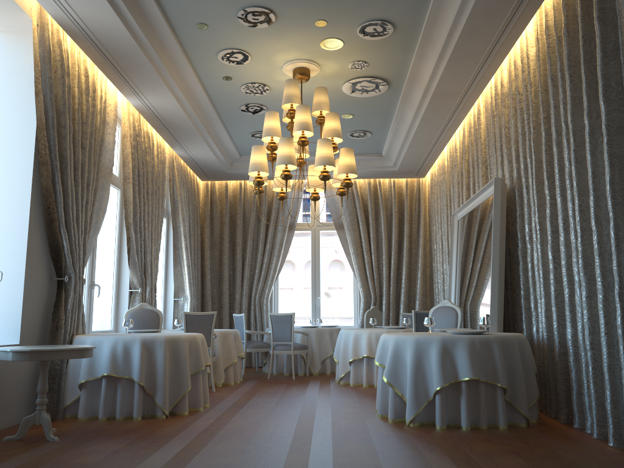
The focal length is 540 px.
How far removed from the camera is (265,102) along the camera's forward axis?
8390 mm

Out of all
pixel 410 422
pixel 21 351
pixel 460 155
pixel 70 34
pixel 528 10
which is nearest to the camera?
pixel 21 351

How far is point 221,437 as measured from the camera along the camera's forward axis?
4575 mm

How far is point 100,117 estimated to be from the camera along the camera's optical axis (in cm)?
688

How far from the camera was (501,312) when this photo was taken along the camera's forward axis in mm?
6138

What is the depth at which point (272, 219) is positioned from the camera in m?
11.9

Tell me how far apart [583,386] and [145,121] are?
7.15 metres

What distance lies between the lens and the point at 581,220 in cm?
474

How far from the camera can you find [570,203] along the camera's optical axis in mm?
5010

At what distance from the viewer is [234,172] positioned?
1140cm

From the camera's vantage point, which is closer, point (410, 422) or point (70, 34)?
point (410, 422)

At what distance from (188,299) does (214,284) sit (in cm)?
149

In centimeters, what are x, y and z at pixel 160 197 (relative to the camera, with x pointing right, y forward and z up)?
(-255, 910, 62)

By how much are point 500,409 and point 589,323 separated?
110 centimetres

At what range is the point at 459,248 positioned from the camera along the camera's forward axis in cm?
824

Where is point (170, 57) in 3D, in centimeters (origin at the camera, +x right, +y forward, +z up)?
(-177, 680, 222)

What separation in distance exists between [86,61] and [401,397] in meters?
5.33

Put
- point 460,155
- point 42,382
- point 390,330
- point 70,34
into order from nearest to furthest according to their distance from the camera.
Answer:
point 42,382
point 70,34
point 390,330
point 460,155

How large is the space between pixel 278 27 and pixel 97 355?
13.5 ft

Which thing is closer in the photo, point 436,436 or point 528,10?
point 436,436

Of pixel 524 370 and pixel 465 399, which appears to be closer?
pixel 465 399

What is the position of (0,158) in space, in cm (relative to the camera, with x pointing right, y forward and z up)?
(-321, 558, 78)

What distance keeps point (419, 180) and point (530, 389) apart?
7.38 m
